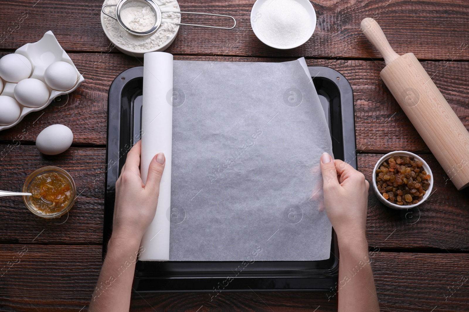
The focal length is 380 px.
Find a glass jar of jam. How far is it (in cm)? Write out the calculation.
Position in the image: (49, 192)
Endpoints: (23, 200), (74, 184)
Size in the image = sqrt((74 - 23)**2 + (200 - 184)**2) = 53 px
Actual size ~ 7.9 cm
Distance from the camera = focal length * actual size / size in the image = 380 * 7.9 / 53 = 56.6 cm
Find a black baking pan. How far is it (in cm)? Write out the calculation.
Position in the image: (226, 270)
Endpoints: (106, 178), (333, 231)
Size in the image = sqrt((333 - 106)**2 + (231 - 178)**2) = 233 px
Actual size ~ 34.3 cm
Distance from the camera = focal length * actual size / size in the image = 380 * 34.3 / 233 = 55.9 cm
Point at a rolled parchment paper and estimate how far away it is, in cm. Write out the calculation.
Position in the image: (156, 146)
Endpoints: (157, 52), (157, 259)
Size in the image = 259 - 52 = 207 px
Actual size ~ 29.2 cm
Distance from the camera = focal length * actual size / size in the image = 380 * 29.2 / 207 = 53.6 cm
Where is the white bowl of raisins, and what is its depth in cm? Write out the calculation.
Position in the image: (402, 180)
Endpoints: (373, 172), (432, 187)
Size in the image = sqrt((432 - 373)**2 + (187 - 172)**2) = 61 px
Actual size ~ 9.0 cm
Distance from the camera = focal length * actual size / size in the image = 380 * 9.0 / 61 = 56.1 cm
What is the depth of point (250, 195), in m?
0.553
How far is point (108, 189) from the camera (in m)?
0.551
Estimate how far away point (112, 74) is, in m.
0.594
